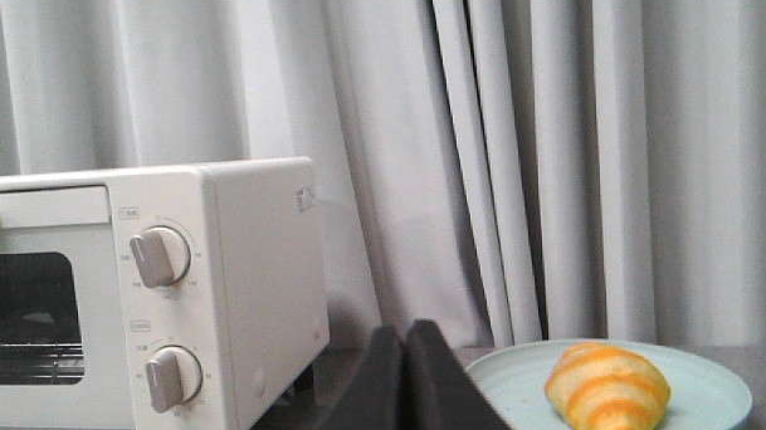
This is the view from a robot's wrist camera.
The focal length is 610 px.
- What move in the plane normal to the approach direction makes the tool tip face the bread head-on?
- Right 13.7 cm / down 19.3 cm.
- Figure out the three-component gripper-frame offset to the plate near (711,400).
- Right 22.5 cm / down 22.4 cm / forward 27.1 cm.
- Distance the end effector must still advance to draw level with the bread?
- Around 24.2 cm.
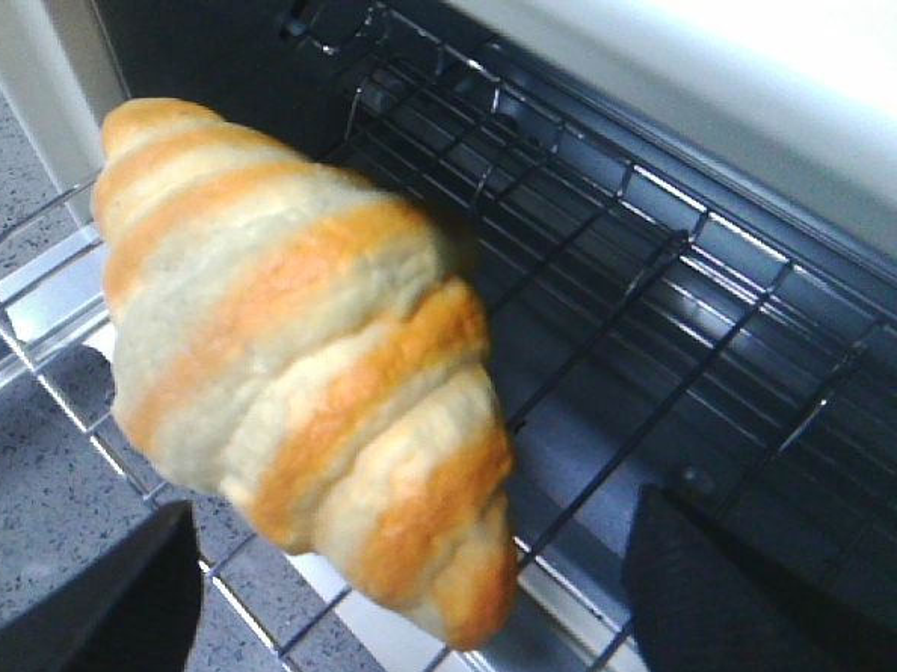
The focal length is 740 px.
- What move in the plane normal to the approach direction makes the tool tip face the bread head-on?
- Left 2.3 cm / up 2.1 cm.
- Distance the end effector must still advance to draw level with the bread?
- Around 3.4 cm.
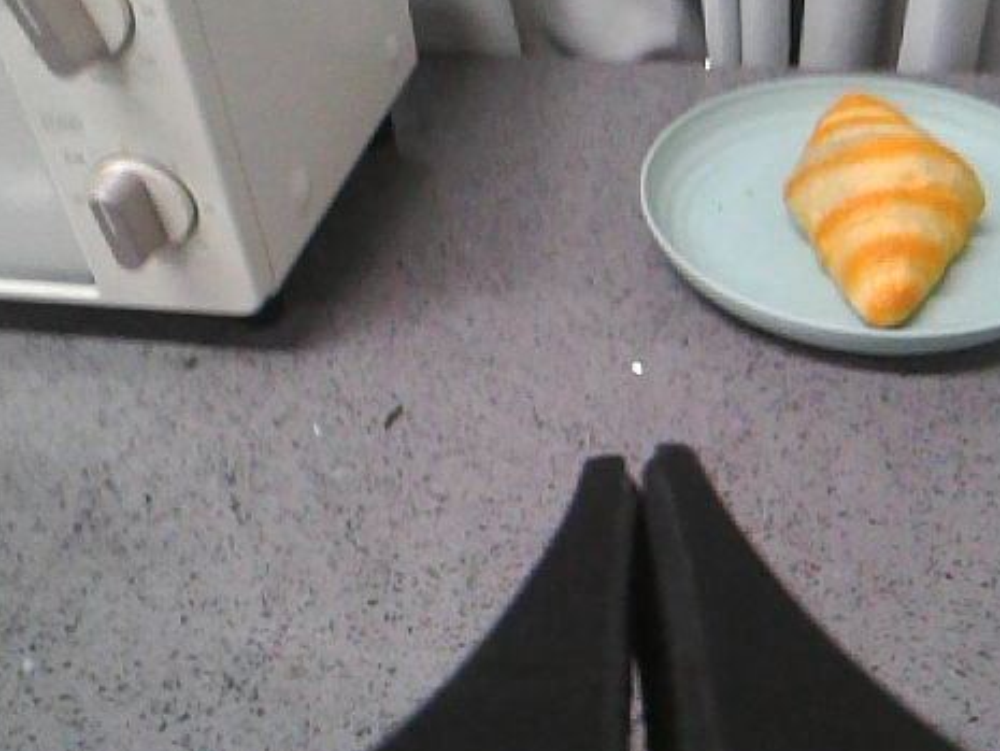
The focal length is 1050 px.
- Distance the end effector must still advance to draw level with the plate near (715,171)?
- Around 40.0 cm.
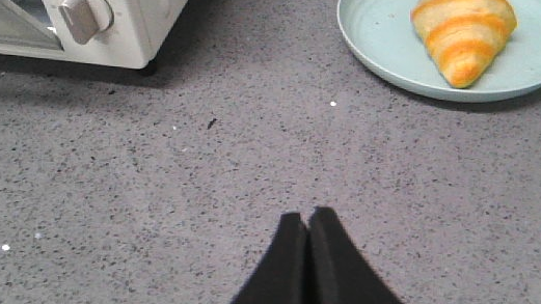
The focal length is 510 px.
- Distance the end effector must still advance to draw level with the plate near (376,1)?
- Around 39.7 cm.
